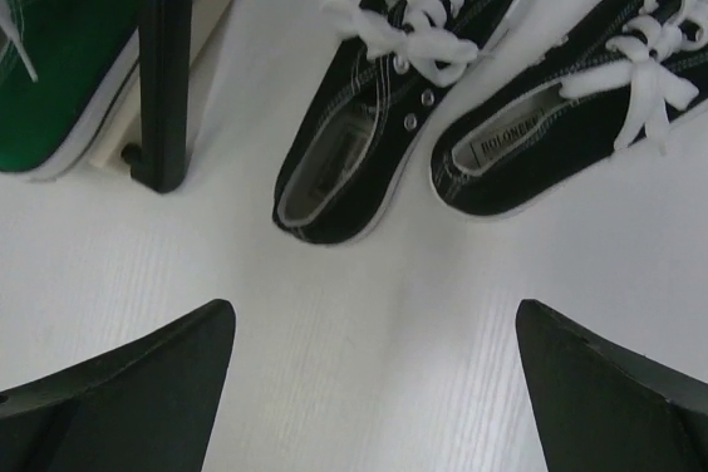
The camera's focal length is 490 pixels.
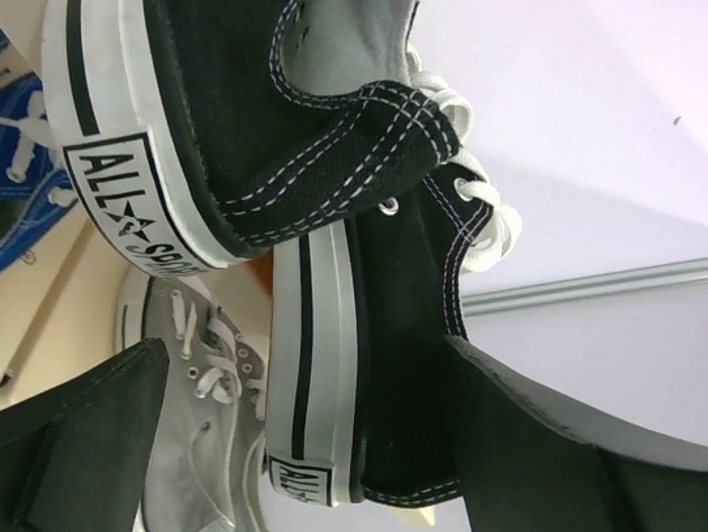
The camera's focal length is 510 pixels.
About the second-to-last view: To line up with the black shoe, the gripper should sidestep right.
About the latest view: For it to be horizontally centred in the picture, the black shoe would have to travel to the right.
